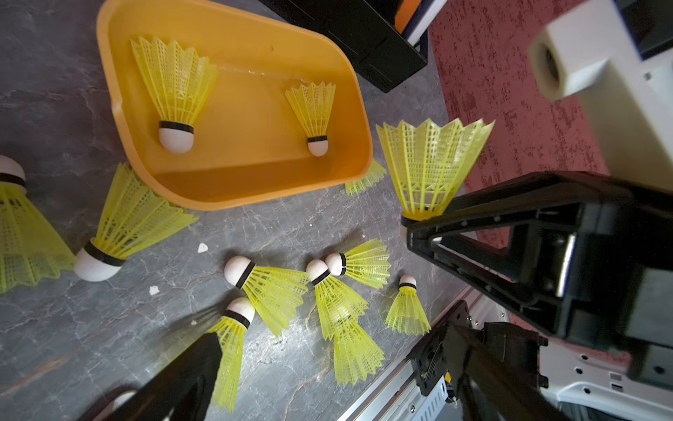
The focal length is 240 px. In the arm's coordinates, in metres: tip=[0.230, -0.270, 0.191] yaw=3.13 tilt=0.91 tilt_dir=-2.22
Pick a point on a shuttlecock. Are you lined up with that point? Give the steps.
Shuttlecock: pixel (178, 75)
Going straight down, the gripper lands at: (222, 296)
Gap right in the image ≈ -0.062 m
Gap up in the image ≈ 0.170 m
Image right, in the arm's axes = (cos(yaw), sin(yaw)) = (cos(3.13), sin(3.13)) = (-1.000, 0.012)
Image up, in the arm's axes = (-sin(yaw), cos(yaw)) = (-0.012, -1.000)
Move = gap right · image right + gap up · image up = -0.062 · (-1.000, 0.012) + 0.170 · (-0.012, -1.000) = (0.060, -0.171) m
Target = tip + move = (0.230, -0.270) + (0.060, -0.171) = (0.290, -0.441) m
Length of the move = √(0.060² + (-0.171)²) = 0.181 m
Lined up (within 0.02 m)? 0.181 ≥ 0.02, so no
